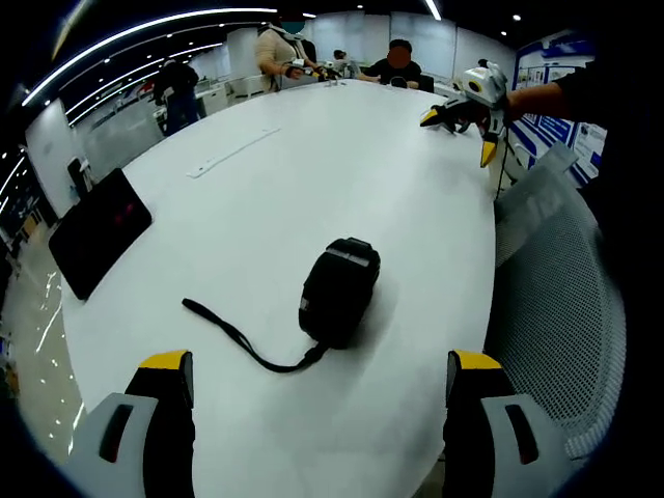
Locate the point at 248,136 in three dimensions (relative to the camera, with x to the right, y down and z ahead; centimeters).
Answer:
(-23.4, -34.6, 55.4)

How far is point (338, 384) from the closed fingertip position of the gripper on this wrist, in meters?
0.085

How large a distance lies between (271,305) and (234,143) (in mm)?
514

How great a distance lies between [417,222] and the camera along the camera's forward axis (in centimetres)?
30.7

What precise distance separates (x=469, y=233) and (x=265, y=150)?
0.468 metres

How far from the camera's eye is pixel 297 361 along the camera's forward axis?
0.189 m

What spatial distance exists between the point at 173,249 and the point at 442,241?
404 mm

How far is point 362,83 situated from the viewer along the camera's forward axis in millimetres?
1353

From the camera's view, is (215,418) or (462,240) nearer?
(215,418)

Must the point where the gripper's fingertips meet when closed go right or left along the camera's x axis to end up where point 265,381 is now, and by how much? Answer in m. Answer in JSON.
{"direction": "left", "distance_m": 0.062}

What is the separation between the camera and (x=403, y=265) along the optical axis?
10.27 inches

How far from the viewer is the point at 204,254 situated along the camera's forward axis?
274 millimetres

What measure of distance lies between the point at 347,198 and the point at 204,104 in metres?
3.608

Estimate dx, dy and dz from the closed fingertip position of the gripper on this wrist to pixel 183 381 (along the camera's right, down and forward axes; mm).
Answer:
(-67, -2, -46)

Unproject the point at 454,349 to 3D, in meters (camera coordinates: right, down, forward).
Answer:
(0.137, 0.103, 0.192)

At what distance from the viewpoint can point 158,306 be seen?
0.220 metres

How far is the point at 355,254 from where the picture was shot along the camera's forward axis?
0.158 meters

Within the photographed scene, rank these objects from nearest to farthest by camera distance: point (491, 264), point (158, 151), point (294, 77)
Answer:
point (491, 264)
point (158, 151)
point (294, 77)

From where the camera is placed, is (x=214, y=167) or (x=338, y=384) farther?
(x=214, y=167)

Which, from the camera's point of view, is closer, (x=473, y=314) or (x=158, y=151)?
(x=473, y=314)

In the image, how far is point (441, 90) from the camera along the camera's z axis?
6.349 ft

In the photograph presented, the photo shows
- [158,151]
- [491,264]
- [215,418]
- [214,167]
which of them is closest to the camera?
[215,418]

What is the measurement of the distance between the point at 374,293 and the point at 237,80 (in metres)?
5.697

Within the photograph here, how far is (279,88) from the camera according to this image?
45.72 inches

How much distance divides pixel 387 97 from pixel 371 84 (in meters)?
0.610

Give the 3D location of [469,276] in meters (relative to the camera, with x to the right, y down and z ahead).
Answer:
(0.188, 0.030, 0.246)

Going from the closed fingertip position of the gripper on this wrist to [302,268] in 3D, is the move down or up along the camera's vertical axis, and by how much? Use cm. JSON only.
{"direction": "up", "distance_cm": 4.1}
